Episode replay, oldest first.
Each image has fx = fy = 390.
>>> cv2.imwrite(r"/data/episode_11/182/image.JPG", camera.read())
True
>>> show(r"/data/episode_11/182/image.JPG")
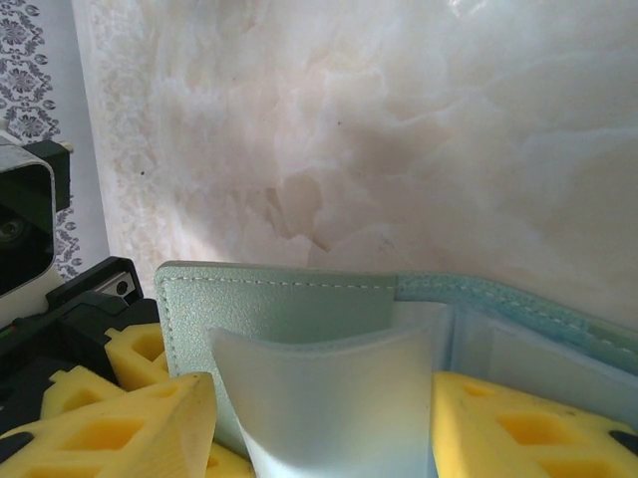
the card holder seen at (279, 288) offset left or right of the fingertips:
left by 0.9 cm
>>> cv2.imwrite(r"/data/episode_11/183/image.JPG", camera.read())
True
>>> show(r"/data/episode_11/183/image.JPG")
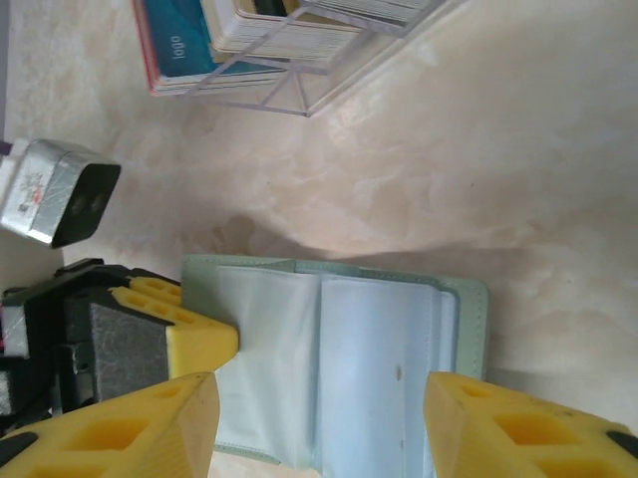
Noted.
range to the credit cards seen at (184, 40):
16.5 cm
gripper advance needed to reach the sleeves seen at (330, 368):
7.5 cm
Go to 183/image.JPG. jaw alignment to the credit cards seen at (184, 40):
left by 5.7 cm, up by 7.8 cm
